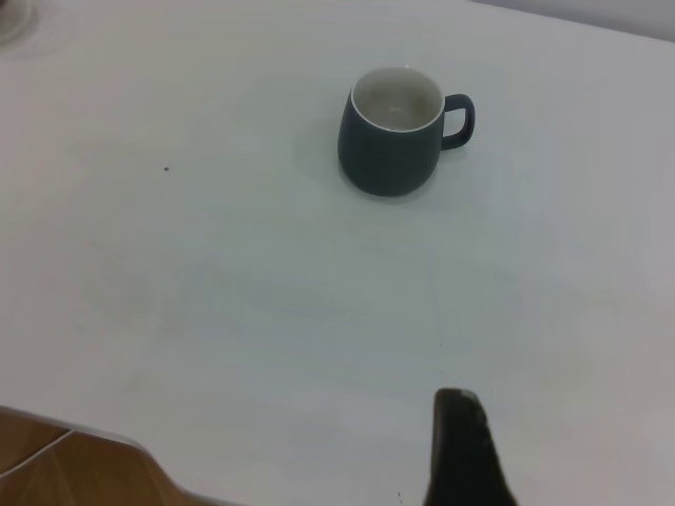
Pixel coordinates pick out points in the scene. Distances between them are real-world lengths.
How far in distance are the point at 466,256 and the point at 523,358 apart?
0.320 feet

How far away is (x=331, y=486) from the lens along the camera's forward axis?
0.444 metres

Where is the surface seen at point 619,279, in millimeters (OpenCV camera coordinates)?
(239, 18, 537)

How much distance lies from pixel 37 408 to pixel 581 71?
1.931ft

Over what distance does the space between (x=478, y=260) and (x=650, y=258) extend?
146 mm

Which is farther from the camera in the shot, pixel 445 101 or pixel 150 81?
pixel 150 81

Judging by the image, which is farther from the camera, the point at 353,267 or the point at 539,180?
the point at 539,180

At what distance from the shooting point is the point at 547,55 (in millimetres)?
672

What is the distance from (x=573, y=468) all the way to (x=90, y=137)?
491mm

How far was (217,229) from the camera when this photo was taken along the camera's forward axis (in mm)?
549

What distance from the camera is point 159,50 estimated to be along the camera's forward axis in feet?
2.156

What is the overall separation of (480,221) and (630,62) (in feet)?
0.887

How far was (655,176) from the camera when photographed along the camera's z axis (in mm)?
595

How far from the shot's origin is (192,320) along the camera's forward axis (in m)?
0.505

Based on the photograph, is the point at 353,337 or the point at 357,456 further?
the point at 353,337

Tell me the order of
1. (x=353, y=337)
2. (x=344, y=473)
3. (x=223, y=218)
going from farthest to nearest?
(x=223, y=218) > (x=353, y=337) > (x=344, y=473)

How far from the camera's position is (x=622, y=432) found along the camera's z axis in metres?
0.470

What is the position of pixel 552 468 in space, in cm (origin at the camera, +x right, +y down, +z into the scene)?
(15.5, 14.8, 45.5)

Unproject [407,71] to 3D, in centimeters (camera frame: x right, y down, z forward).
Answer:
(6.6, -16.3, 55.9)

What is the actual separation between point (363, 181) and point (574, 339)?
0.713 feet

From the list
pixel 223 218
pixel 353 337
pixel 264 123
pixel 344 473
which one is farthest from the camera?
pixel 264 123

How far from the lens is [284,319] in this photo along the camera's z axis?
508mm

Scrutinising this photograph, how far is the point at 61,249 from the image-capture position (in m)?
0.534
